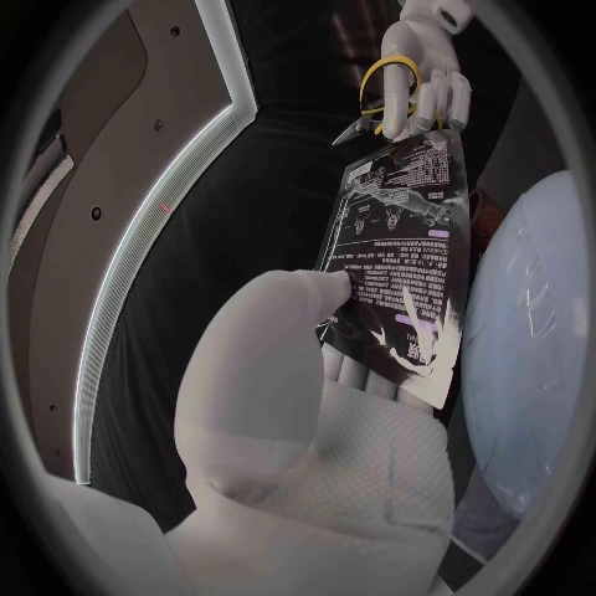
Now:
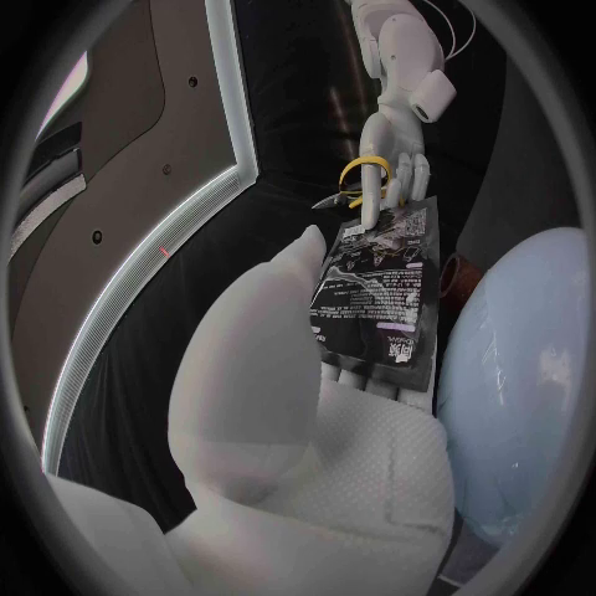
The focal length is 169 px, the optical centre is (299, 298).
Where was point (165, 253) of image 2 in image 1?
[167, 210]
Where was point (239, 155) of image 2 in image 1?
[234, 94]
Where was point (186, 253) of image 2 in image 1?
[189, 205]
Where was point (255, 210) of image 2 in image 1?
[257, 148]
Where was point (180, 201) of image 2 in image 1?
[176, 154]
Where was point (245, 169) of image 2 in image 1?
[242, 107]
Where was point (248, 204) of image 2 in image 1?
[250, 143]
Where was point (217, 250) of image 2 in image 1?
[221, 195]
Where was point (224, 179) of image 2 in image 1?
[220, 121]
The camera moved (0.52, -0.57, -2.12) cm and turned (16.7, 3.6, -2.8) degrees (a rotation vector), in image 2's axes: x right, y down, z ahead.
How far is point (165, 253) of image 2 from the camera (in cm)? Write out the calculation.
Match in image 1: (167, 210)
Lens distortion: too large to triangulate
Depth by eye ≈ 100.7 cm
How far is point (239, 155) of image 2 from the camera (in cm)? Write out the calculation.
Match in image 1: (234, 94)
Lens distortion: too large to triangulate
Depth by eye ≈ 116.4 cm
